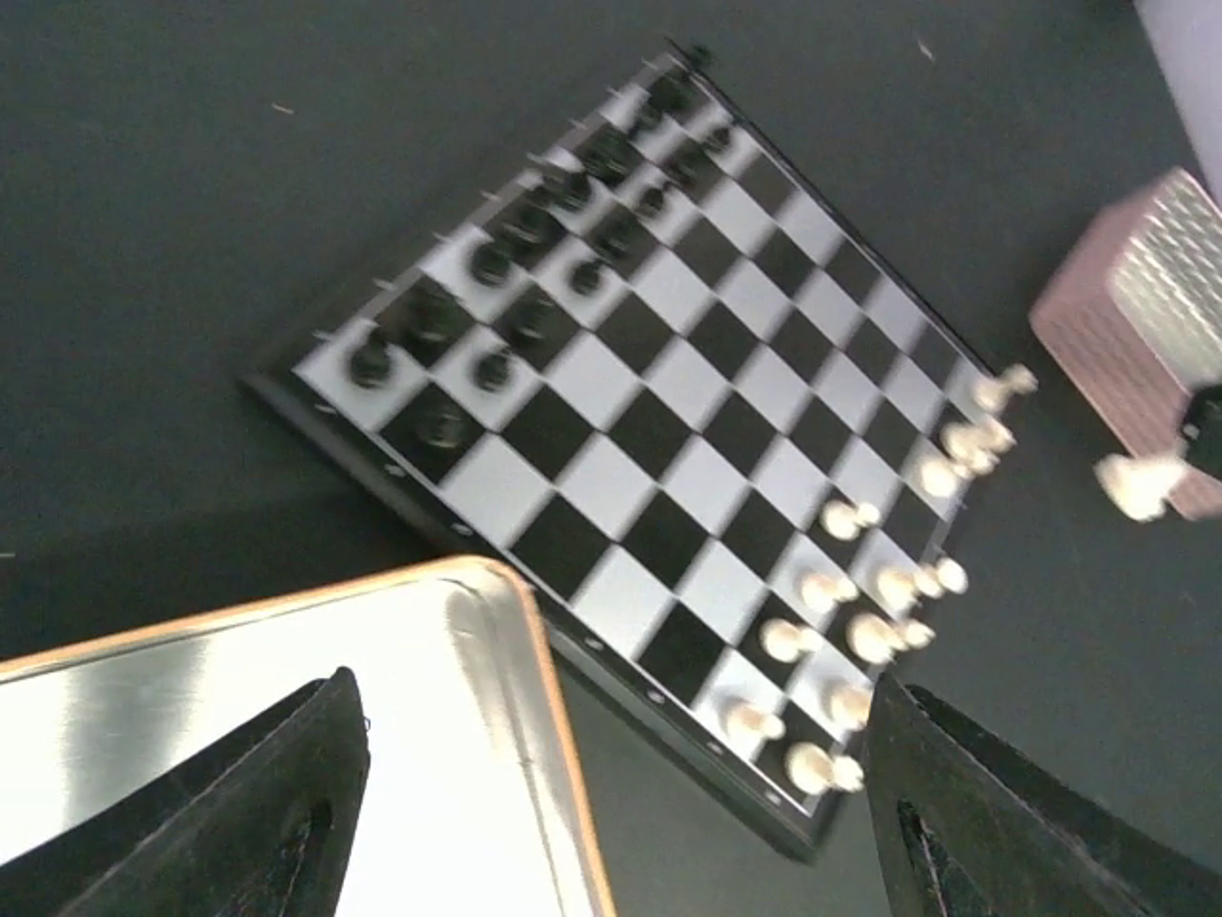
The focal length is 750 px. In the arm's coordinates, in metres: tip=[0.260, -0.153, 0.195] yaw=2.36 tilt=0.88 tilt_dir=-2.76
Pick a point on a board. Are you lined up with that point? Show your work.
Board: pixel (749, 373)
Where the gripper would land, going straight down: (391, 723)
Error right in the image ≈ 0.141 m
Error up in the image ≈ 0.153 m
Image right, in the arm's axes = (cos(yaw), sin(yaw)) = (cos(2.36), sin(2.36)) = (-0.710, 0.704)
Image up, in the arm's axes = (-sin(yaw), cos(yaw)) = (-0.704, -0.710)
Move = error right * image right + error up * image up = 0.141 * (-0.710, 0.704) + 0.153 * (-0.704, -0.710) = (-0.208, -0.009) m
Target = tip + move = (0.260, -0.153) + (-0.208, -0.009) = (0.052, -0.162) m
Distance to move = sqrt((-0.208)^2 + (-0.009)^2) = 0.208 m
Lined up (within 0.02 m)? 0.208 >= 0.02, so no
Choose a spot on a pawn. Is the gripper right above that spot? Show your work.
Pawn: pixel (842, 520)
Where the gripper would land, going straight down: (391, 723)
Error right in the image ≈ 0.185 m
Error up in the image ≈ 0.088 m
Image right, in the arm's axes = (cos(yaw), sin(yaw)) = (cos(2.36), sin(2.36)) = (-0.710, 0.704)
Image up, in the arm's axes = (-sin(yaw), cos(yaw)) = (-0.704, -0.710)
Move = error right * image right + error up * image up = 0.185 * (-0.710, 0.704) + 0.088 * (-0.704, -0.710) = (-0.193, 0.068) m
Target = tip + move = (0.260, -0.153) + (-0.193, 0.068) = (0.067, -0.085) m
Distance to move = sqrt((-0.193)^2 + 0.068^2) = 0.205 m
Lined up (within 0.02 m)? 0.205 >= 0.02, so no
